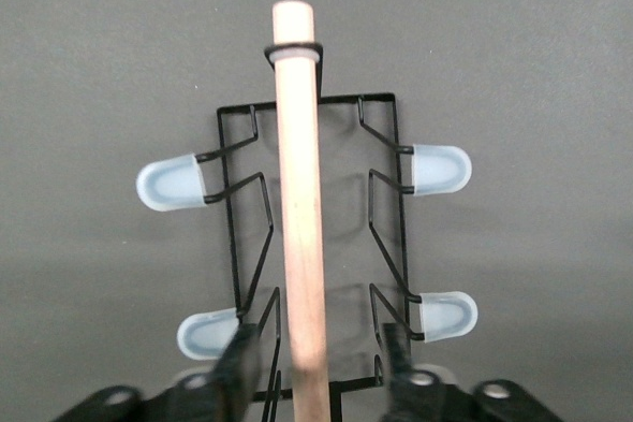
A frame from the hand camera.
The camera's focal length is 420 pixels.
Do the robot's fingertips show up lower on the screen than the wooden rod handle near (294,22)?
Yes.

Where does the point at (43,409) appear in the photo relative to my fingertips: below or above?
In the photo, the point at (43,409) is below the fingertips.

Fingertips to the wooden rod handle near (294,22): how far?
The gap from the gripper tips to the wooden rod handle near (294,22) is around 5.0 inches.

